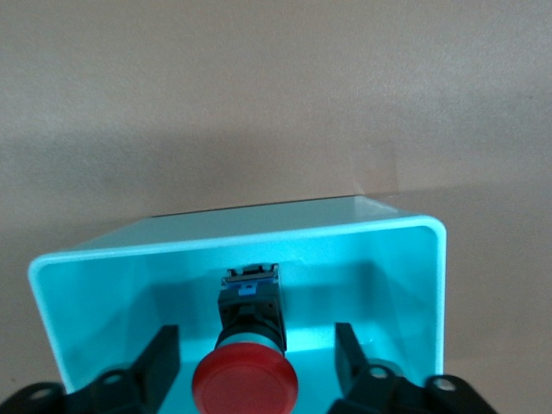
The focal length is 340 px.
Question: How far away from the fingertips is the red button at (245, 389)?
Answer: 5.1 cm

